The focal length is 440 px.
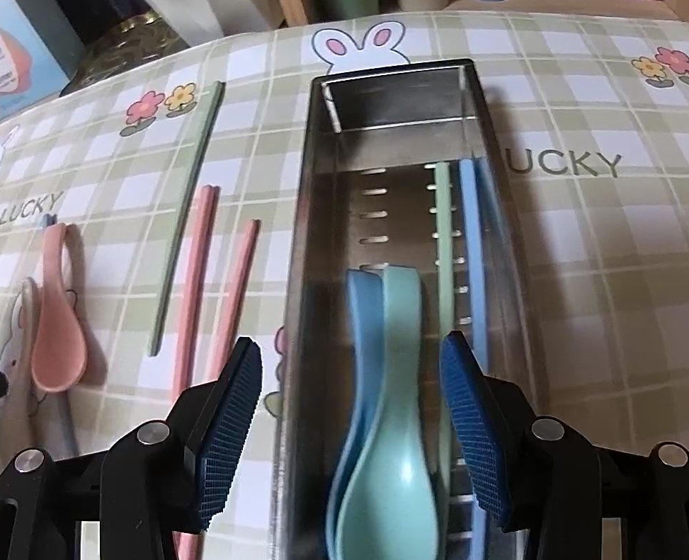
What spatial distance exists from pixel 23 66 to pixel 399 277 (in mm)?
600

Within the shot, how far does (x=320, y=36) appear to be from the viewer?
311 mm

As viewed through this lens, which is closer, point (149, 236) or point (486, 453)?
point (486, 453)

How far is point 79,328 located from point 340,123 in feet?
0.679

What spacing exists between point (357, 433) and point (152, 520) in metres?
0.112

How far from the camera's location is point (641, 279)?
0.182 m

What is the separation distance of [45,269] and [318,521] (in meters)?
0.236

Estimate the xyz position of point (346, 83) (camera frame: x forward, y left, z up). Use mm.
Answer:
(238, -1, 115)

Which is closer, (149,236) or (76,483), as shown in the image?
(76,483)

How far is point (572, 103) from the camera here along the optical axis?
0.247 meters

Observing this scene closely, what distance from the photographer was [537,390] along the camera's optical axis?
0.446 ft

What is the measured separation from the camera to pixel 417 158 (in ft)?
0.810

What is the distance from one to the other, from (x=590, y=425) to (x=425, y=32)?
298 mm

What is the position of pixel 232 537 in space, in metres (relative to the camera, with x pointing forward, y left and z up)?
(0.167, 0.049, -0.116)

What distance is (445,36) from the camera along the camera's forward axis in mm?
297

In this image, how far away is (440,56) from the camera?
0.959ft

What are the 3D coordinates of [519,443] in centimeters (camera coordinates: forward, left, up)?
(7.7, -3.4, -3.3)

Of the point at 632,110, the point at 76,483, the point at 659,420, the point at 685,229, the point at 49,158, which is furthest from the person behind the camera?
the point at 49,158

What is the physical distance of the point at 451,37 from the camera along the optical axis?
29.6 cm

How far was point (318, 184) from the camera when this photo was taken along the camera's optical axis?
211mm

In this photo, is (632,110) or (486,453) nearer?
(486,453)

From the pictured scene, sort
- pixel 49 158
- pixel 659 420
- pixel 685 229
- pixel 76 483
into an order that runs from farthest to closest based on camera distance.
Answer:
pixel 49 158 > pixel 685 229 > pixel 659 420 > pixel 76 483

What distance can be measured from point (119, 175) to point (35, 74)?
36.1cm
